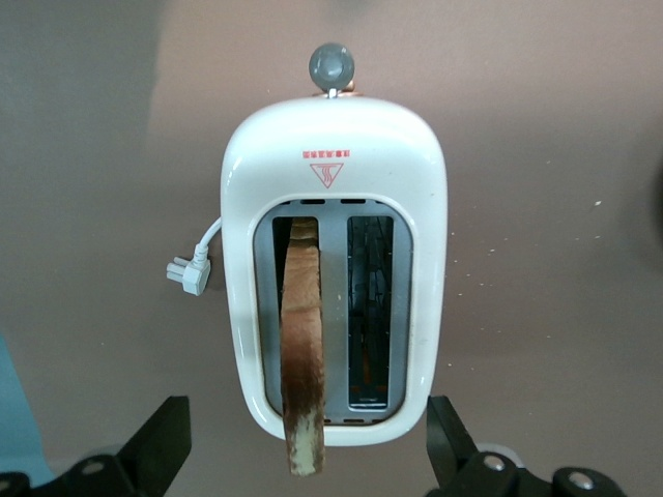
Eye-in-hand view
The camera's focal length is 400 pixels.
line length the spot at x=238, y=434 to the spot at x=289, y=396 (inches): 14
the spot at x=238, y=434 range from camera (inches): 19
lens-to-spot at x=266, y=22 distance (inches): 13
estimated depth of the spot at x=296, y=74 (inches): 14
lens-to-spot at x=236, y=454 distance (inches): 19
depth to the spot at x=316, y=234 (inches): 9
